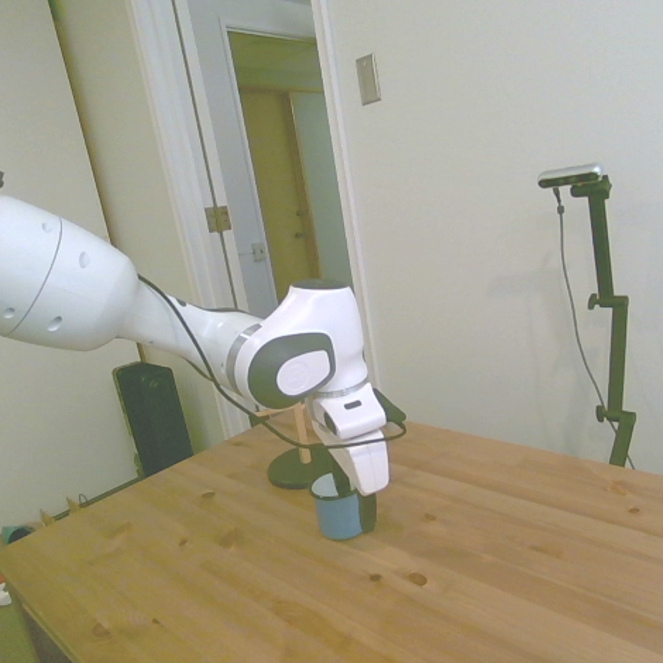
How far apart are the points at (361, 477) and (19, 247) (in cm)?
41.7
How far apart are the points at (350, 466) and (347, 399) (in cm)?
8.5
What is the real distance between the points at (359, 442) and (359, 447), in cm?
0.7
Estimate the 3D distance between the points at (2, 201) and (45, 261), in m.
0.052
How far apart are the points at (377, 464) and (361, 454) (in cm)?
2.5
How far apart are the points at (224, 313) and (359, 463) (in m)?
0.245
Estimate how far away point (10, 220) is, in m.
0.417
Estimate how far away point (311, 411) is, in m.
0.707
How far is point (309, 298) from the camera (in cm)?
63.8
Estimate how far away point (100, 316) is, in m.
0.466
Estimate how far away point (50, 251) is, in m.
0.444
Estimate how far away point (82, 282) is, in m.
0.447
